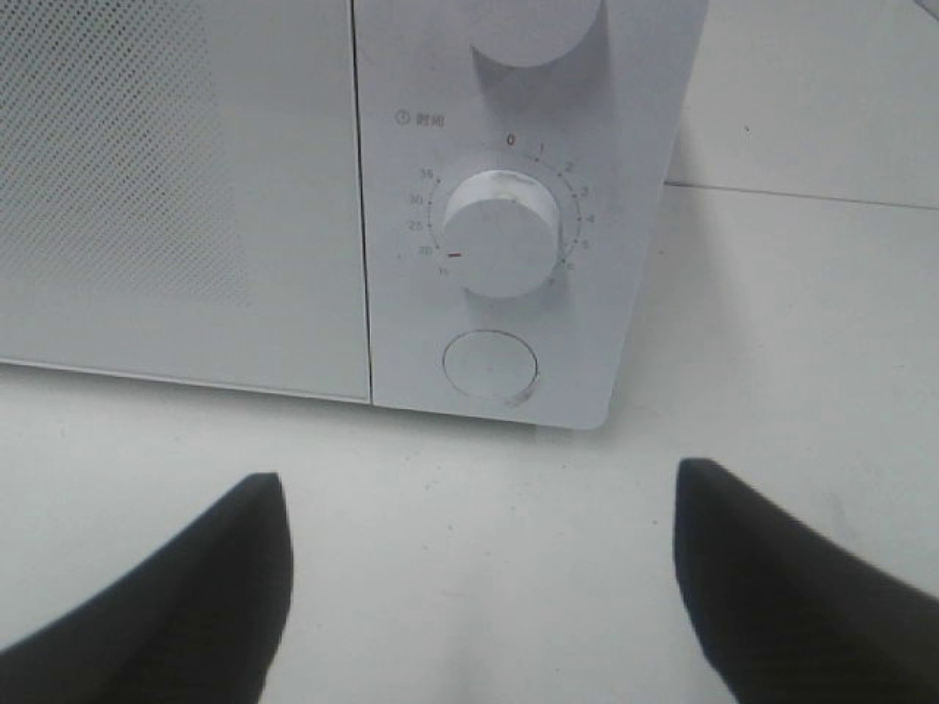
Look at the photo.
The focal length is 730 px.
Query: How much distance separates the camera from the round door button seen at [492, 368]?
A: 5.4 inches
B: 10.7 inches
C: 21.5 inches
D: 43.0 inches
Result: B
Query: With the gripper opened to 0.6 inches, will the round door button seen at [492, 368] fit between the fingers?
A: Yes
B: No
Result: B
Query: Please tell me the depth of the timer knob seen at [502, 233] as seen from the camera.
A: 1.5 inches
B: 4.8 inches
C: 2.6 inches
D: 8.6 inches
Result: D
